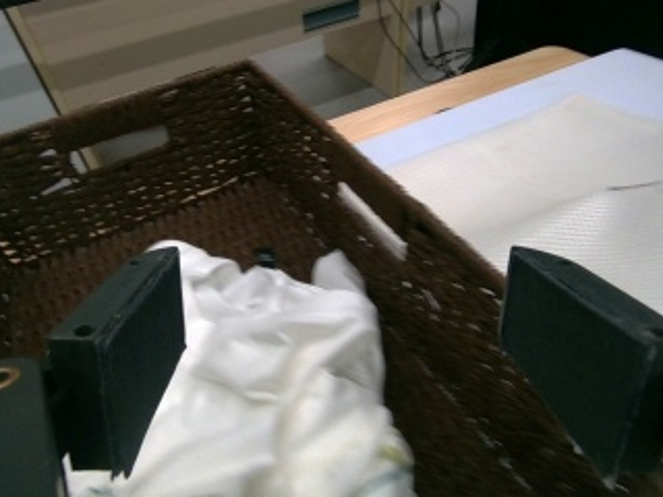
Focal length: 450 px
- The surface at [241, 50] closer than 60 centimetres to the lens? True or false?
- false
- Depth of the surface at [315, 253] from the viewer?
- approx. 36.4 centimetres
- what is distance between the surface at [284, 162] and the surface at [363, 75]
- approx. 169.1 centimetres
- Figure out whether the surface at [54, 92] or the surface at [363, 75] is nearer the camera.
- the surface at [54, 92]
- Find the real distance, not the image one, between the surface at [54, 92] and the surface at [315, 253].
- approx. 118.4 centimetres
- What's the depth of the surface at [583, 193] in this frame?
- approx. 40.8 centimetres
